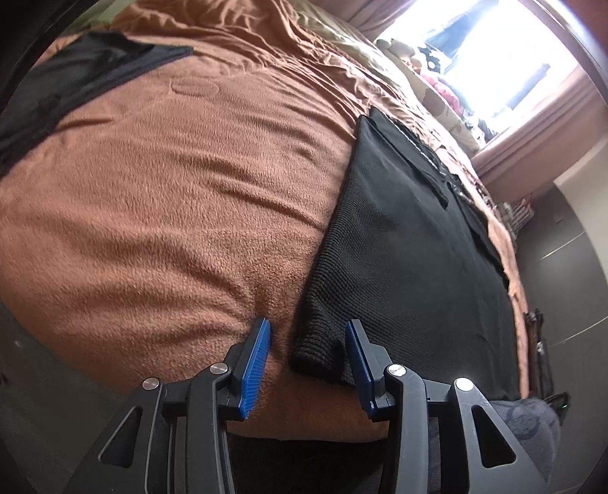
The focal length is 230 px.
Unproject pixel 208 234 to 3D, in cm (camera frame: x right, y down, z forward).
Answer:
(-5.4, -1.5, 12.4)

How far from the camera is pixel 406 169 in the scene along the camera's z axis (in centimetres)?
34.0

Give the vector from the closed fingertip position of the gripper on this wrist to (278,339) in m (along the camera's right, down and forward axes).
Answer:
(-0.013, 0.006, -0.012)

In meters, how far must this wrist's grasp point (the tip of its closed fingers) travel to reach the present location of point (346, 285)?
0.040

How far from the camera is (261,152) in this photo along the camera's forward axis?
0.184 meters

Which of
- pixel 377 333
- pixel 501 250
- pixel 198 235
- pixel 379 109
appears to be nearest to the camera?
pixel 198 235

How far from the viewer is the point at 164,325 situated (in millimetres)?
91

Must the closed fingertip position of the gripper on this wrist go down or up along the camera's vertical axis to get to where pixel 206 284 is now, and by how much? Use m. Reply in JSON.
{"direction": "up", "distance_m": 0.023}

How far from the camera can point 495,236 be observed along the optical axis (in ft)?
2.035

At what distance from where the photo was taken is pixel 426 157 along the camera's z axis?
1.569 ft

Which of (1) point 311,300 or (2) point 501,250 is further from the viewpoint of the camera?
(2) point 501,250

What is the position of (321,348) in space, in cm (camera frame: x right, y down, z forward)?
(0.9, 4.5, 11.6)

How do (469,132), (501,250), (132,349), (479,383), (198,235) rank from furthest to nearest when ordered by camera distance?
(469,132) → (501,250) → (479,383) → (198,235) → (132,349)

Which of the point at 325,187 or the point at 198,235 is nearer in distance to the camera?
the point at 198,235

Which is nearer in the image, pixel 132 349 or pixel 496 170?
pixel 132 349

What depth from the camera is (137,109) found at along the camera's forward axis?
12.8cm

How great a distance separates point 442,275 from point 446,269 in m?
0.022

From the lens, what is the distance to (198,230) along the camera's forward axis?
0.398ft

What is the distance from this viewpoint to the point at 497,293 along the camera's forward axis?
1.217 feet

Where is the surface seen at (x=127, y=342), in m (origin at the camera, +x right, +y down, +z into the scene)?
(-0.080, 0.036, 0.079)

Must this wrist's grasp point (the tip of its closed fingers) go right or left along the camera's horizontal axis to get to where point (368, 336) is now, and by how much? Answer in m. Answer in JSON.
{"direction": "right", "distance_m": 0.041}

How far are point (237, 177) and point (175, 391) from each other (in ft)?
0.456

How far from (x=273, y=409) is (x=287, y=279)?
0.076 meters

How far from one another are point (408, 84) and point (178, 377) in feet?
4.848

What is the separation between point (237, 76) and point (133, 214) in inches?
10.32

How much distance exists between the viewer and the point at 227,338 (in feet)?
0.346

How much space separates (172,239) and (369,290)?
12.9 cm
